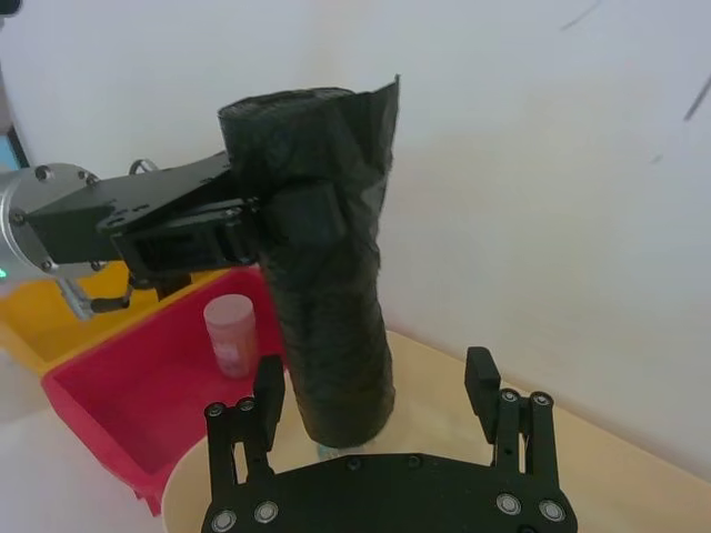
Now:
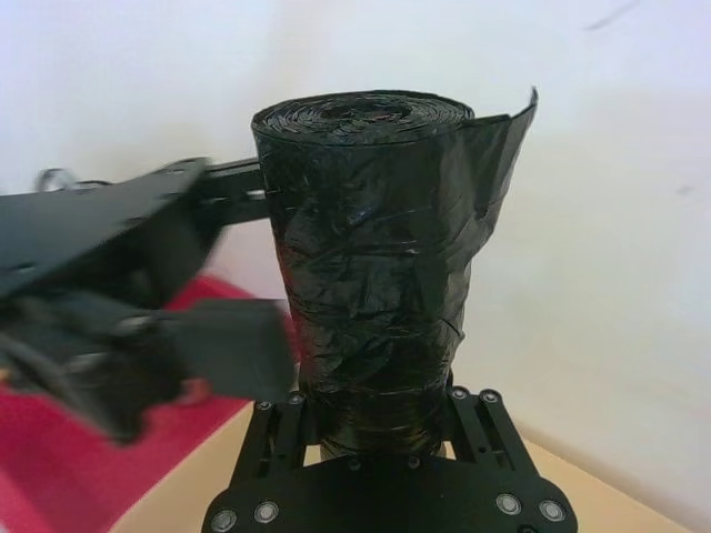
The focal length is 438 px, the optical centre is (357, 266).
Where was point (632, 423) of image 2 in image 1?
[633, 377]
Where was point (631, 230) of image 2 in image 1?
[615, 197]
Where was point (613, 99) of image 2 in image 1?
[589, 84]
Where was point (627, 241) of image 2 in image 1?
[612, 208]
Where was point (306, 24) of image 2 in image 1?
[329, 40]
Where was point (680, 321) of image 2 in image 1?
[665, 277]
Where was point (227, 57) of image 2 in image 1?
[264, 72]
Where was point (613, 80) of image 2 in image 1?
[588, 68]
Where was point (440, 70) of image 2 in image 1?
[443, 70]
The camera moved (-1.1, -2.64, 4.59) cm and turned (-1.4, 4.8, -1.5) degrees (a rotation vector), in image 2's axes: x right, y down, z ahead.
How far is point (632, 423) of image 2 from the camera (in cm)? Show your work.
In image 1: (633, 377)
Lens distortion: small
Without the rotation = (633, 377) rotated by (1.4, -4.8, 1.5) degrees = (580, 367)
Parallax in y = 367 - 423 = -56 px
Pixels from centre = 367 - 266 = 101 px
Depth = (focal length * move down - pixels from centre * move ahead) / parallax = (438 * (-2.64) - 101 * 4.59) / (-56) = (-1156.32 - 463.59) / (-56) = -1619.91 / (-56) = 28.9 cm
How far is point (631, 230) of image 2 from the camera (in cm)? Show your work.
In image 1: (615, 197)
Lens distortion: small
Without the rotation = (615, 197) rotated by (1.4, -4.8, 1.5) degrees = (570, 195)
Parallax in x = 570 - 631 = -61 px
Pixels from centre = 570 - 357 = 213 px
Depth = (focal length * move right - pixels from centre * move ahead) / parallax = (438 * (-1.1) - 213 * 4.59) / (-61) = (-481.8 - 977.67) / (-61) = -1459.47 / (-61) = 23.9 cm
